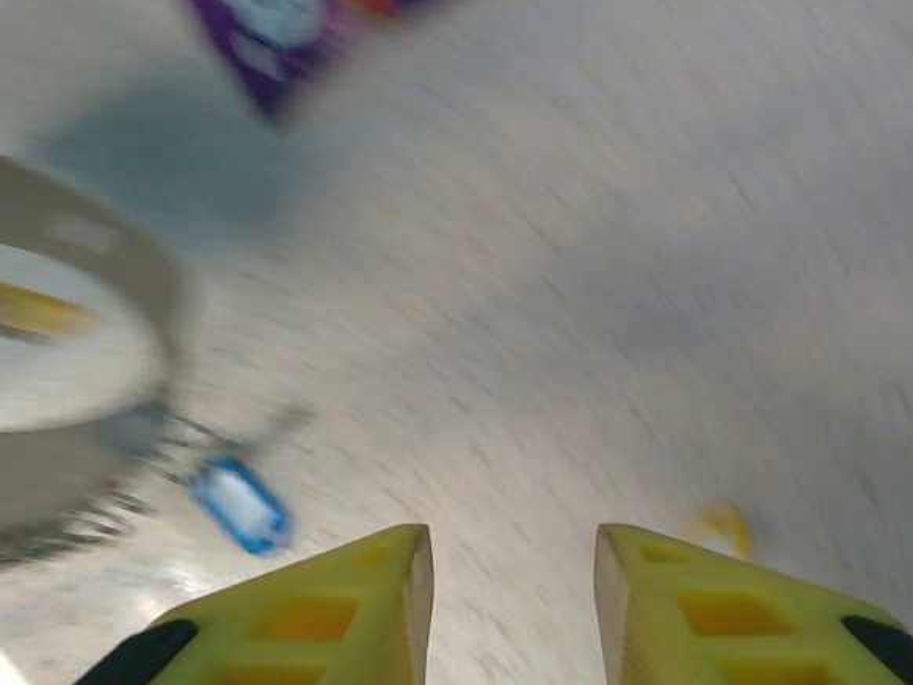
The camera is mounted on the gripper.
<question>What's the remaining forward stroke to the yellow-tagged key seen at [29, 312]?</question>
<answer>20.2 cm more.</answer>
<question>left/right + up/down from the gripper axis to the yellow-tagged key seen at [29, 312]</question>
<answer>Shift 23.6 cm to the left and 5.3 cm down.</answer>
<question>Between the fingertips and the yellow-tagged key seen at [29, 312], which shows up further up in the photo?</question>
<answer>In the photo, the yellow-tagged key seen at [29, 312] appears further up.</answer>
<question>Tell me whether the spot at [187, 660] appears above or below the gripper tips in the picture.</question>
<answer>In the picture, the spot at [187, 660] is below the gripper tips.</answer>
